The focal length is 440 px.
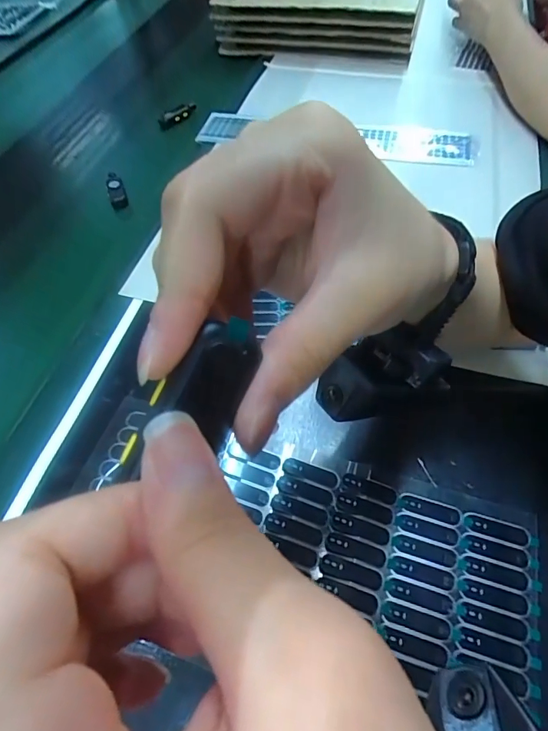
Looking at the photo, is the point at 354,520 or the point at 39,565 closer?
the point at 39,565

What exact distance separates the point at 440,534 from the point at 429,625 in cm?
5.3

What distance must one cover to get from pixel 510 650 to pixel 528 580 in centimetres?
4.1

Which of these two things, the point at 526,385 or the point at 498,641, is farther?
the point at 526,385

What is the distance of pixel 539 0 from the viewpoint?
666 millimetres

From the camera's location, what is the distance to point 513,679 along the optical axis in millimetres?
236

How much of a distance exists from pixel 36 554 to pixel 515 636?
27.9 cm

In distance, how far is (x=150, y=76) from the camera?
42.52 inches

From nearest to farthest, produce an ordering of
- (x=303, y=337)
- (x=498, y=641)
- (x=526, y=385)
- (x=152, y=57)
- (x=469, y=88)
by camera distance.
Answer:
(x=303, y=337)
(x=498, y=641)
(x=526, y=385)
(x=469, y=88)
(x=152, y=57)

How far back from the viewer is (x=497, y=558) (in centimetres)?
27.0

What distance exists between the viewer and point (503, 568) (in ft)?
0.874

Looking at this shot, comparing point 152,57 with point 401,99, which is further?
point 152,57

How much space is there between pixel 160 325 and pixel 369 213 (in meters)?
0.061

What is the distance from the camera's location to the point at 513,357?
1.107 feet

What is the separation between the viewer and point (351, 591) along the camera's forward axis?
0.848ft

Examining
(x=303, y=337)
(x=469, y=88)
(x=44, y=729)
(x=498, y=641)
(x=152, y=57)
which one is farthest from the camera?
(x=152, y=57)

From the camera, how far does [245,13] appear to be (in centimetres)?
65.7

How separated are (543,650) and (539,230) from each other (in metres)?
0.232

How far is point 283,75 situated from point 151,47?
0.559m

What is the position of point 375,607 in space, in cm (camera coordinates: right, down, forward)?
(5.9, 14.1, 25.5)

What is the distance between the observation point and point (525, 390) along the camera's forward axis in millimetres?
335

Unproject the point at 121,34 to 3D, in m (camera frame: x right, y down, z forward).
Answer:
(-0.362, -0.786, 1.044)

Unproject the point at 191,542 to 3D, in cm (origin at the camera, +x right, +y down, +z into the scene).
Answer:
(-1.3, 2.8, 7.0)
